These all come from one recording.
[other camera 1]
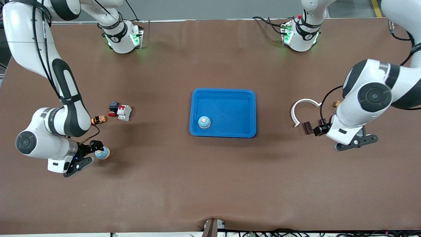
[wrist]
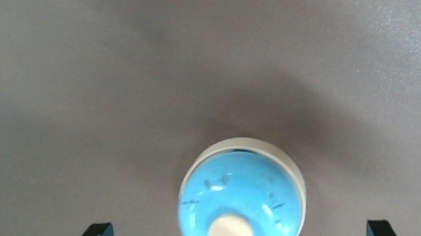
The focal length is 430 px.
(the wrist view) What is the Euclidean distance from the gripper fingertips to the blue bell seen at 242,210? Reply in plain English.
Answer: About 0.021 m from the blue bell seen at 242,210.
